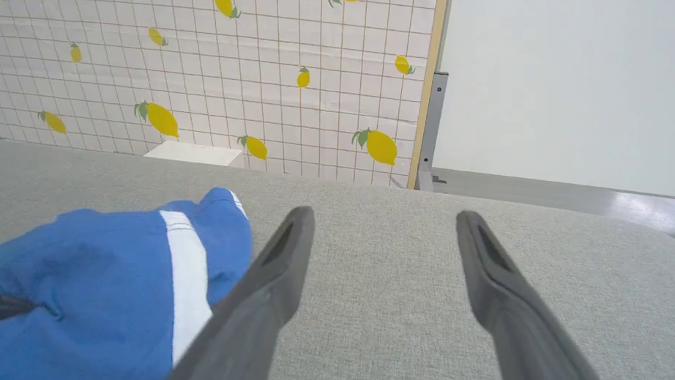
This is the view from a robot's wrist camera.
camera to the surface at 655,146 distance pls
952 mm
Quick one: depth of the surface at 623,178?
1019 mm
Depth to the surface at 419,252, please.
322 mm
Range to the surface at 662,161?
971 mm
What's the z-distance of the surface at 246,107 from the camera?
948 mm
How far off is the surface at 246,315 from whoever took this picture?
73 mm
